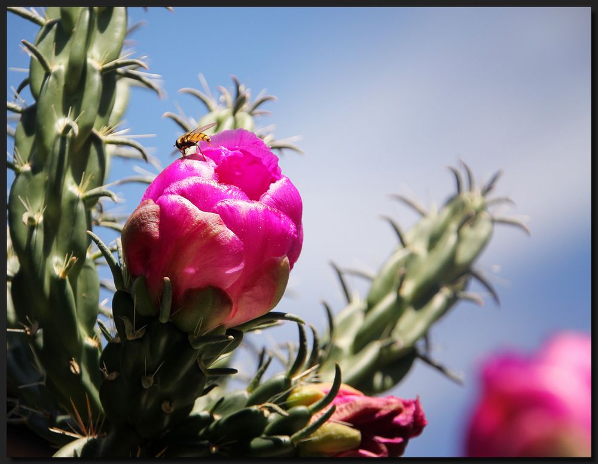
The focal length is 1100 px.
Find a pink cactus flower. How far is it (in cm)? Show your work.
Location: (217, 233)
Edges: (183, 328), (253, 134)
Size in pixels = sqrt((253 - 183)^2 + (328 - 134)^2) = 206 px
Physical size: about 4.3 cm
Depth = focal length * physical size / size in pixels = 1100 * 4.3 / 206 = 23.0 cm
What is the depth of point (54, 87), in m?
0.28
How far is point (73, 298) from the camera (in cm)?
26.7
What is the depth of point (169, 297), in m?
0.23
